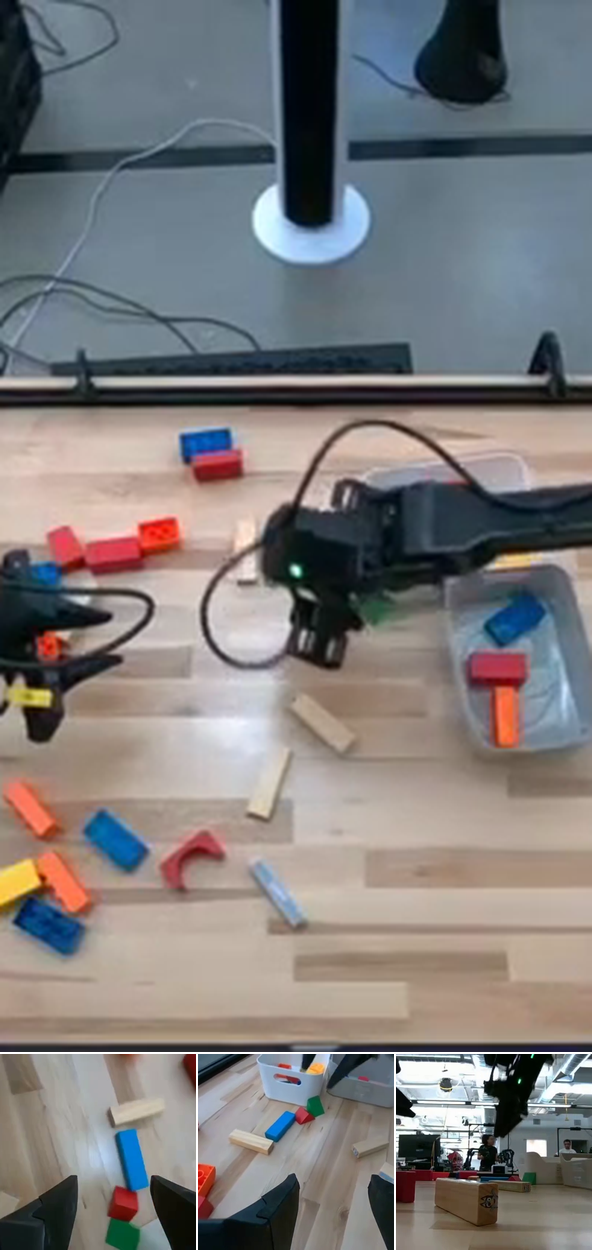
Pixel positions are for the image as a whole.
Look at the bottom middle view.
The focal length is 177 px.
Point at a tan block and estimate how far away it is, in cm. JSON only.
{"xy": [251, 1141], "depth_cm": 30.3}
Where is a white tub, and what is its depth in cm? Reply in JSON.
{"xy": [288, 1076], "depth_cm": 37.2}
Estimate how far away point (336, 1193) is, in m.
0.276
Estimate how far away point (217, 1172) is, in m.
0.275
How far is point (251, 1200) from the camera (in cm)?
25.2
